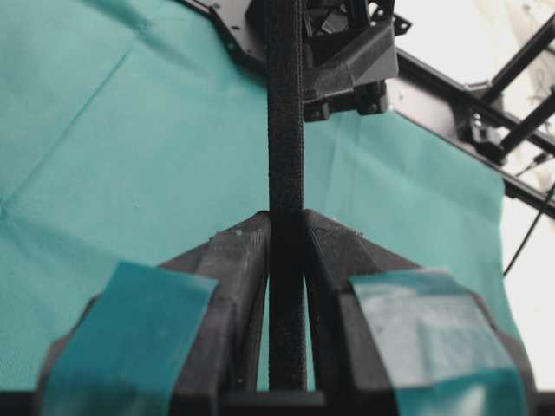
the depth at the spot at pixel <395, 305>? (in mm) Number only.
76
Distance of the spot at pixel <131, 295> from the lens? (in mm) Number only.
78
how far between the spot at pixel <69, 169> and the spot at pixel <42, 189>
(in mm) Number only.
33
